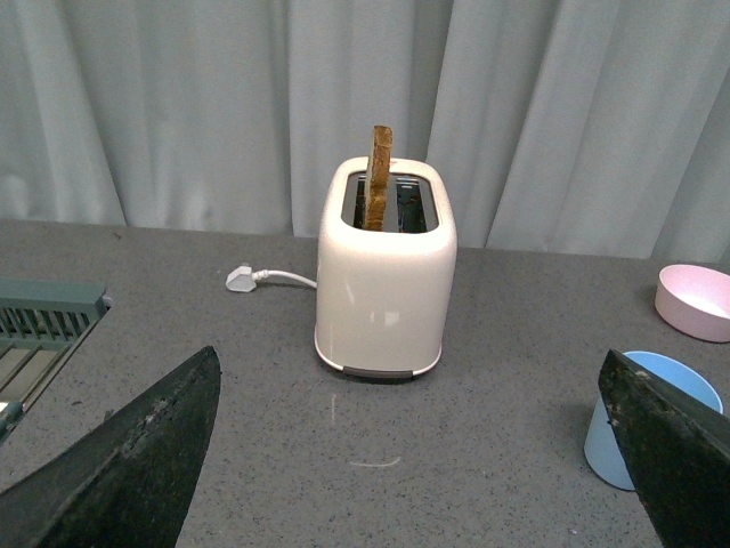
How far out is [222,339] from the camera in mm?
524

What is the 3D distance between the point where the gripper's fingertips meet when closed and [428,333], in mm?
351

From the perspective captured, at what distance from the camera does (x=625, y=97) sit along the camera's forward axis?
598mm

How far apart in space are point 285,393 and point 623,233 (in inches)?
22.68

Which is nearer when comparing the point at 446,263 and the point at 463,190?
the point at 446,263

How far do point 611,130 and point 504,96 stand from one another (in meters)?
0.16

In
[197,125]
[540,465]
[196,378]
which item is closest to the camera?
[196,378]

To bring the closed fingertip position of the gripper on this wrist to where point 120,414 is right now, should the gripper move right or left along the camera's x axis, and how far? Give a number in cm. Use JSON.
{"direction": "left", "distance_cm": 5.1}

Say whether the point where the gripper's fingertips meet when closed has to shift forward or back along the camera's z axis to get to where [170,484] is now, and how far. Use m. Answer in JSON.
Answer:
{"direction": "back", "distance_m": 0.023}

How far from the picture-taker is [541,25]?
1.874ft

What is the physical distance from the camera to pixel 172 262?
25.96 inches

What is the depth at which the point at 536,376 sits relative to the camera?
50.0 centimetres

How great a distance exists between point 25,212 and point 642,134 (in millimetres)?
951

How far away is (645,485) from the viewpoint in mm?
86

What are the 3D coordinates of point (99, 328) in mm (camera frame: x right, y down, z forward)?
(-313, 56, 534)

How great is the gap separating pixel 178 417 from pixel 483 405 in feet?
1.38

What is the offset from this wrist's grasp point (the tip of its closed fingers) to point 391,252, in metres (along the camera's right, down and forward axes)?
(0.013, -0.042, 0.293)

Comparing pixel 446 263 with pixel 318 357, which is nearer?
pixel 446 263

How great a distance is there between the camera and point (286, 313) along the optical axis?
1.869 feet

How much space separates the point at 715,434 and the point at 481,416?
0.40 m

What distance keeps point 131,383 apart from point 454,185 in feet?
1.64

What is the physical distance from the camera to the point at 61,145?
66.2cm

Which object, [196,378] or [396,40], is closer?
[196,378]

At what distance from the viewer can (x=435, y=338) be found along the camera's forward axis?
45.8cm

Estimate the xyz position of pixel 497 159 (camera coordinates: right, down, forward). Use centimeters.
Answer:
(19.5, -17.8, 66.5)

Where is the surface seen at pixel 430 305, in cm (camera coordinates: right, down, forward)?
(6.2, 2.3, 42.6)

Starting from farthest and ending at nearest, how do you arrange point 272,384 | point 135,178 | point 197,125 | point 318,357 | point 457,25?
point 135,178 > point 197,125 > point 457,25 > point 318,357 > point 272,384
